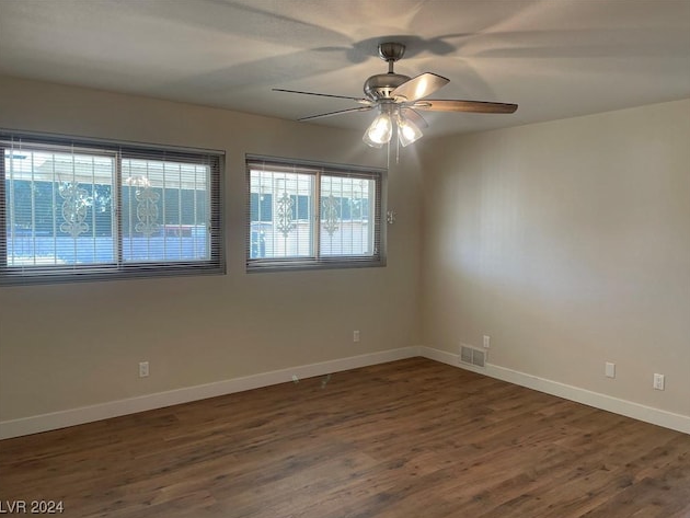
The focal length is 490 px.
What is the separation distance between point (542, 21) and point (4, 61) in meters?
2.90

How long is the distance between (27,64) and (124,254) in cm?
137

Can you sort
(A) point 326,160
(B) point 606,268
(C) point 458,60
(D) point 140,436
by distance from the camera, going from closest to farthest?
(C) point 458,60
(D) point 140,436
(B) point 606,268
(A) point 326,160

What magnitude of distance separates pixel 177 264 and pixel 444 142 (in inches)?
115

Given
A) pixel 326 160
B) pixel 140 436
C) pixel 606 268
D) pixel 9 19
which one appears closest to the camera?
pixel 9 19

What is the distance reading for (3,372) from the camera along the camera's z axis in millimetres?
3175

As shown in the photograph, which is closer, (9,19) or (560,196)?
(9,19)

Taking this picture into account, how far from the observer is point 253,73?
2984 millimetres

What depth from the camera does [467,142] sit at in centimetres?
485

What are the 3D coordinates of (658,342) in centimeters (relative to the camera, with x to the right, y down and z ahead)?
(229, 61, 357)

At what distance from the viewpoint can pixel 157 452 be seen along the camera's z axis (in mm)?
3020

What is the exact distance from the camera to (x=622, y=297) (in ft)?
12.3

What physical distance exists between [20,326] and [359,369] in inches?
113

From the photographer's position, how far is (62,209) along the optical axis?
11.0ft

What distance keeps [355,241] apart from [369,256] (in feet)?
0.83

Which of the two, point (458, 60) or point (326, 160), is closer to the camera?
point (458, 60)

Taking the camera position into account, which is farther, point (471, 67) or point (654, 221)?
point (654, 221)

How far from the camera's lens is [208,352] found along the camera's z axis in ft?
13.1

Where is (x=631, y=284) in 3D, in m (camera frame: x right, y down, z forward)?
(2.17, 0.19, 3.70)

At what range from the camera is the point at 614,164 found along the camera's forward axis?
376cm

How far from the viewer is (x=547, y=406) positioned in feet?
12.8

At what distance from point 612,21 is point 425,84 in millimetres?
867

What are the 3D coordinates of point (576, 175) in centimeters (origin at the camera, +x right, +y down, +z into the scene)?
(189, -68, 400)
